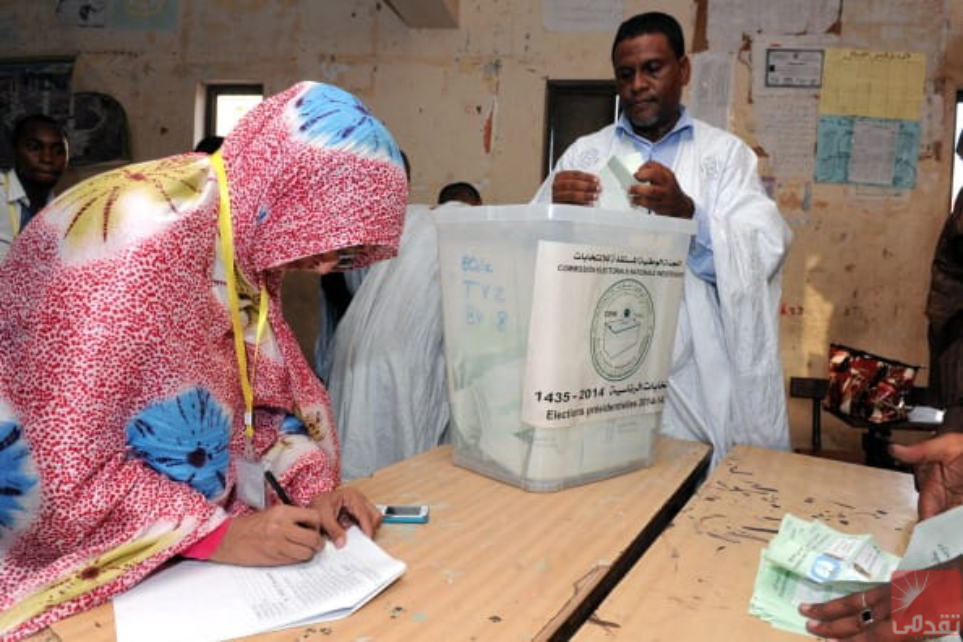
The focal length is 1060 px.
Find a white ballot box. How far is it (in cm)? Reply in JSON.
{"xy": [556, 338], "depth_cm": 166.8}
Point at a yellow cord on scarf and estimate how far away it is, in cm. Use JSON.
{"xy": [234, 300], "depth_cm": 162.7}
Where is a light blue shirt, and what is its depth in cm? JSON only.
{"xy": [668, 159], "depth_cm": 252.8}
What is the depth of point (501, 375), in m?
1.746
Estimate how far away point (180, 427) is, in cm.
147.1
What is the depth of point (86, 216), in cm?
144.0
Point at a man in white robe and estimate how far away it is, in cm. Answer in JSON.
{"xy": [719, 248], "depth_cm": 223.5}
